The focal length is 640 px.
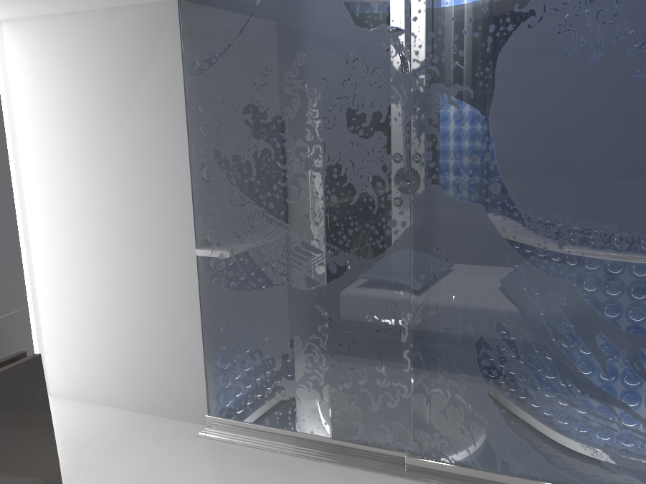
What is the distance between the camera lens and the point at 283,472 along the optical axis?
8.89 feet

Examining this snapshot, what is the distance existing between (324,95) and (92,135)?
1244 millimetres

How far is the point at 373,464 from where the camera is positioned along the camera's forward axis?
2737mm

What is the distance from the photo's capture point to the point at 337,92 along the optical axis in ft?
8.26

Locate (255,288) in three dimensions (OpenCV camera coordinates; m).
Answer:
(-0.30, 0.21, 2.84)

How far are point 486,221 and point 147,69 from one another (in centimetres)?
165

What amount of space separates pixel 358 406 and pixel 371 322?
0.39m

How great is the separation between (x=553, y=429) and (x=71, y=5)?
2680 millimetres

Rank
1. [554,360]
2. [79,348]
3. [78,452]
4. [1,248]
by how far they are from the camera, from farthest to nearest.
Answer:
[79,348] > [78,452] > [554,360] > [1,248]

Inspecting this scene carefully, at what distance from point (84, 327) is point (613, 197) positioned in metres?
2.61

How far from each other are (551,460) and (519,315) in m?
0.59

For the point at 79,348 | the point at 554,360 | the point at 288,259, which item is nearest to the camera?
the point at 554,360

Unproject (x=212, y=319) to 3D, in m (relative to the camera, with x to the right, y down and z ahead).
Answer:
(-0.52, 0.36, 2.97)

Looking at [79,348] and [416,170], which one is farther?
[79,348]

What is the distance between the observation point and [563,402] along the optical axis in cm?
237

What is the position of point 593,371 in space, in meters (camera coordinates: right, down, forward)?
(0.98, 0.47, 2.30)

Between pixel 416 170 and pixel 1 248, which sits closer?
pixel 1 248

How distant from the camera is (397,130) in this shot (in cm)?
245

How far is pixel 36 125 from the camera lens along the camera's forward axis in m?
3.21

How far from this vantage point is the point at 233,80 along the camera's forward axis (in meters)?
2.69

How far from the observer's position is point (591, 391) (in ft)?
7.61

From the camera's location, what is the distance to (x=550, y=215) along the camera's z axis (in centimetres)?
226

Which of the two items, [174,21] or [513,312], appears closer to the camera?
[513,312]
